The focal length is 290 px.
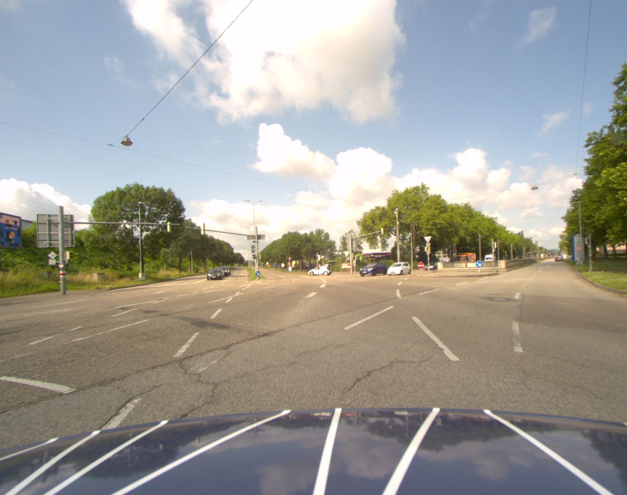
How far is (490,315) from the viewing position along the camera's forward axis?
25.4 ft

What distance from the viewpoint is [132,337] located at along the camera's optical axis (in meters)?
6.72

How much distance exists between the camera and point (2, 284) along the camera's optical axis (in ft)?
74.0

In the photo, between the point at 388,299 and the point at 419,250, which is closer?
the point at 388,299

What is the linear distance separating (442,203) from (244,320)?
1992 inches

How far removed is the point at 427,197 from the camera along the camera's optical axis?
55.3 meters

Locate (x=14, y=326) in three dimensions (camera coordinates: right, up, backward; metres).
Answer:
(-8.87, -2.40, -9.42)

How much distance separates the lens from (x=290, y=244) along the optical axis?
58168 millimetres

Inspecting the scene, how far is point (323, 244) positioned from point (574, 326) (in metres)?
57.0

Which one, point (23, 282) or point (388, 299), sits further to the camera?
point (23, 282)

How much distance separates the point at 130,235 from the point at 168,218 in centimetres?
588

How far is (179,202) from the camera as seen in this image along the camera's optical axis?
139ft

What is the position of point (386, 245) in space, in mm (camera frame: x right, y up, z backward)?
(14095, 395, -54002)

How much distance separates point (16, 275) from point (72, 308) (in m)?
15.2

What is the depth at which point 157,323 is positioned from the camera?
8.04 meters

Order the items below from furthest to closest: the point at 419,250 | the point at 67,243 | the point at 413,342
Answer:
1. the point at 419,250
2. the point at 67,243
3. the point at 413,342

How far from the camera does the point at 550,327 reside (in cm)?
620

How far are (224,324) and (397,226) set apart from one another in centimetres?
5588

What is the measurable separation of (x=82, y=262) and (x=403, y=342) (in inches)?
1849

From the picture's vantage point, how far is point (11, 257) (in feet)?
99.1

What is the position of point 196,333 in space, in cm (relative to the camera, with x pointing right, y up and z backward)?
(-264, -198, -680)

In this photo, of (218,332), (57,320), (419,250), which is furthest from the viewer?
(419,250)
